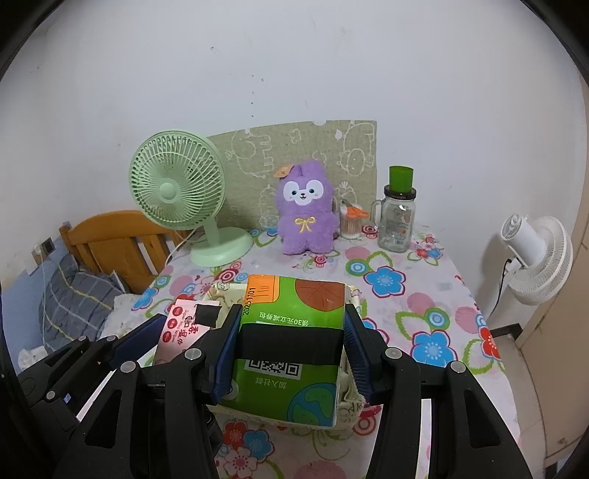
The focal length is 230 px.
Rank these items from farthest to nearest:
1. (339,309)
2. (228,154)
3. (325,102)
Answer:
(228,154) > (325,102) > (339,309)

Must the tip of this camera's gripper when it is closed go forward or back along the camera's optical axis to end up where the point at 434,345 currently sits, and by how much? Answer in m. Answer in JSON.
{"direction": "forward", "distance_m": 0.142}

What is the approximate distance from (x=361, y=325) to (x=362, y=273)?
35.7cm

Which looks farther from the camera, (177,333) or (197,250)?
(197,250)

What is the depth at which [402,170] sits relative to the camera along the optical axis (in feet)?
1.293

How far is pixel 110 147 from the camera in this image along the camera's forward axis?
54.0 cm

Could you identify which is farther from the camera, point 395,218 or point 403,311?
point 395,218

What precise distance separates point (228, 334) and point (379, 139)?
0.556 meters

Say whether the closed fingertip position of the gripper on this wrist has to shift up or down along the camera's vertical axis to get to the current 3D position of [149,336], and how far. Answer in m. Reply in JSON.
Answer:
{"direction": "down", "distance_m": 0.020}

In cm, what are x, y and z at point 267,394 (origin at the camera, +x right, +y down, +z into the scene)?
(-1.0, 5.9, 8.1)

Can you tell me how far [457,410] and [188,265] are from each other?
0.582 metres

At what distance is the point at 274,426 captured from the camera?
21.3cm

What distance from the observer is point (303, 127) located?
49.2cm

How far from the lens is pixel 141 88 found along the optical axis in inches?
17.03

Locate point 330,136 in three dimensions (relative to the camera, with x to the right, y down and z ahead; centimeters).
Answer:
(9.3, -28.2, 49.7)

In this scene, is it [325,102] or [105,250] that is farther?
[105,250]

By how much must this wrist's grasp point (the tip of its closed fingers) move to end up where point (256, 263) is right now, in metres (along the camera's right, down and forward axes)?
(-0.084, -0.012, 0.380)

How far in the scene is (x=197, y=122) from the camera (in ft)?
1.645

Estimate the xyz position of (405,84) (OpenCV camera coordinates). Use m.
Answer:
(0.276, -0.408, 0.388)

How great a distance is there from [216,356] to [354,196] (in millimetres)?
564

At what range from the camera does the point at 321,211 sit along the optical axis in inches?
19.18

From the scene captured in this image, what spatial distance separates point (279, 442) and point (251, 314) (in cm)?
21.2

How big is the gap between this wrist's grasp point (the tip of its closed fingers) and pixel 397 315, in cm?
27.4

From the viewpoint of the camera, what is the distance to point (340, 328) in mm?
99

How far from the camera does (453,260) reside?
626mm

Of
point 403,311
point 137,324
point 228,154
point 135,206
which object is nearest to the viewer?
point 403,311

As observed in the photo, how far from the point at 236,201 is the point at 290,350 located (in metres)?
0.584
